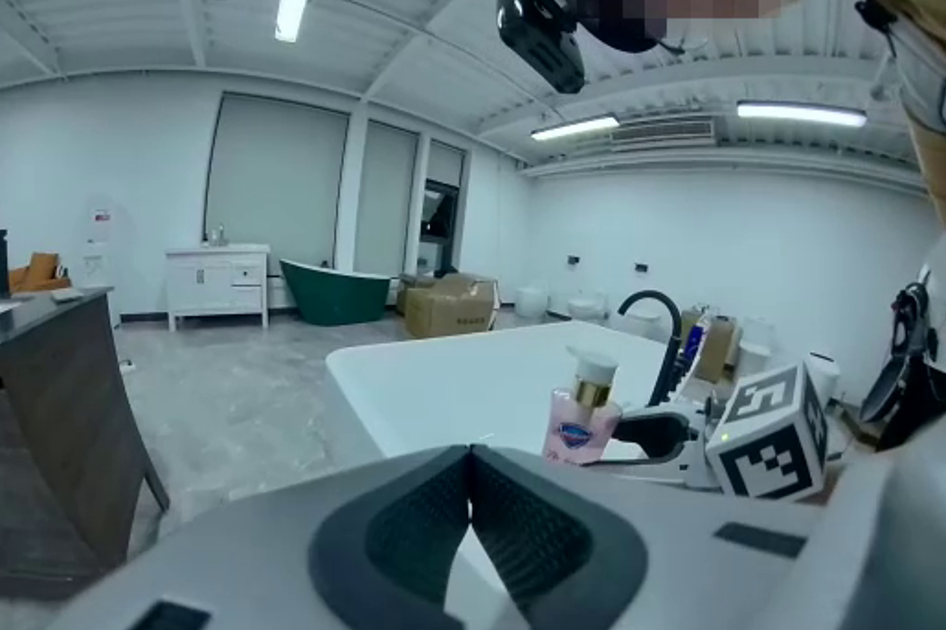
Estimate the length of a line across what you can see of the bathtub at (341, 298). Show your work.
Actual span: about 110.8 cm
Edges: (286, 289), (384, 306)
Apparent span = sqrt((384 - 286)^2 + (306 - 289)^2) = 99 px
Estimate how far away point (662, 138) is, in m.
2.542
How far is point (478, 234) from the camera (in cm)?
443.5
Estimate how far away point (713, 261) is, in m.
2.764
